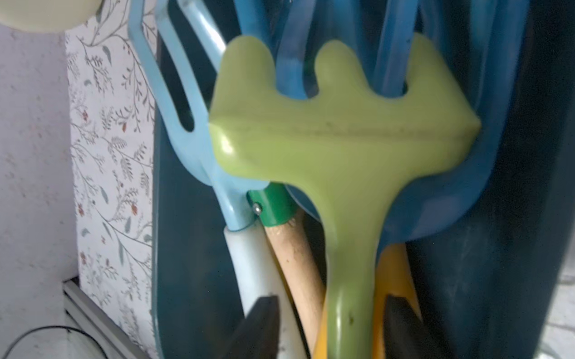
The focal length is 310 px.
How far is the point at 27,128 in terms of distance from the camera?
0.477 metres

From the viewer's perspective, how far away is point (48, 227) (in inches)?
20.63

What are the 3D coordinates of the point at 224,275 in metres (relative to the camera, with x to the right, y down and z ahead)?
(-0.038, 0.055, 0.207)

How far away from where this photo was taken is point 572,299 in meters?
0.110

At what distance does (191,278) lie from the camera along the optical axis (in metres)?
0.194

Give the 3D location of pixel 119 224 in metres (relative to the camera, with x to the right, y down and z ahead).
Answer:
(-0.186, 0.044, 0.382)

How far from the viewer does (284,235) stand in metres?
0.146

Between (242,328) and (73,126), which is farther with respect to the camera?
(73,126)

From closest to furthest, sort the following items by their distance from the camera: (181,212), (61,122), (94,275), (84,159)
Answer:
(181,212)
(84,159)
(94,275)
(61,122)

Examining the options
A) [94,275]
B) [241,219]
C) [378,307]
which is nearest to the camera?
[378,307]

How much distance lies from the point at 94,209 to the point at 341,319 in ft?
1.397

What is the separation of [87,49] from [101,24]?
0.048 meters

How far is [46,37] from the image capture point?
0.459 m

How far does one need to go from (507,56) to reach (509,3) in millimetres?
13

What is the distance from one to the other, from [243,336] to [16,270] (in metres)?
0.576

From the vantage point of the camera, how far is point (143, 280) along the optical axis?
359 millimetres

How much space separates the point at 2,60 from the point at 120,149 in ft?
0.790

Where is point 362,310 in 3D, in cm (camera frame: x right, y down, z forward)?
(2.0, 3.1, 8.1)

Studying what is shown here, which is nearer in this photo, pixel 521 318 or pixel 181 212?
pixel 521 318

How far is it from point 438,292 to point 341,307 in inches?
3.39

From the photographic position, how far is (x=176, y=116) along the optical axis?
14.8 centimetres

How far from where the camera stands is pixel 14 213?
49.4cm
